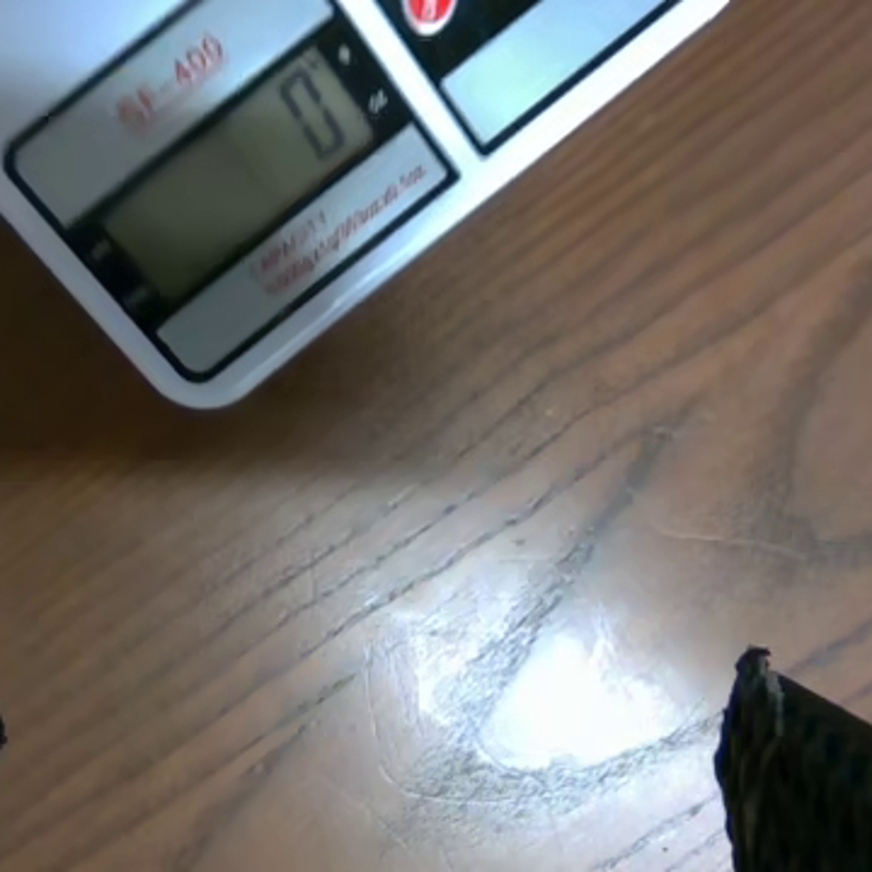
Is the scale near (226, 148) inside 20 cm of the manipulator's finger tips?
yes
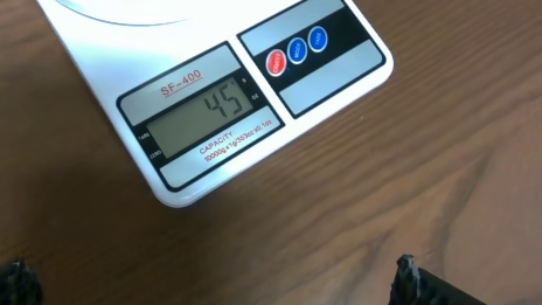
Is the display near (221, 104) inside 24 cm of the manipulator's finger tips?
yes
